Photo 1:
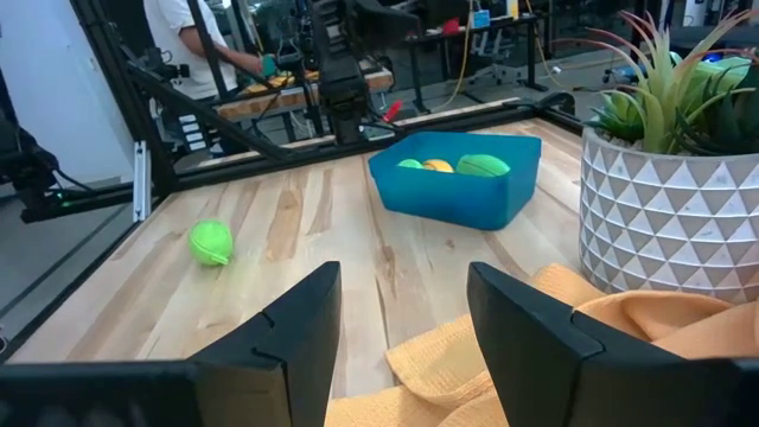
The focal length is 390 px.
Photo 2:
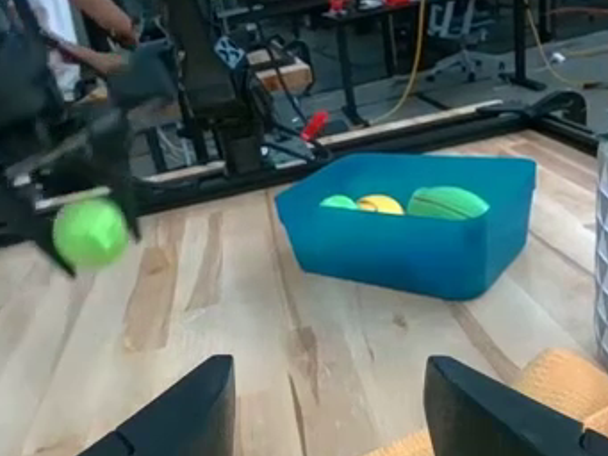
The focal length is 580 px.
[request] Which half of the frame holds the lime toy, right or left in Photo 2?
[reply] left
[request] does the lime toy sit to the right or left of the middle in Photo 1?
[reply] left
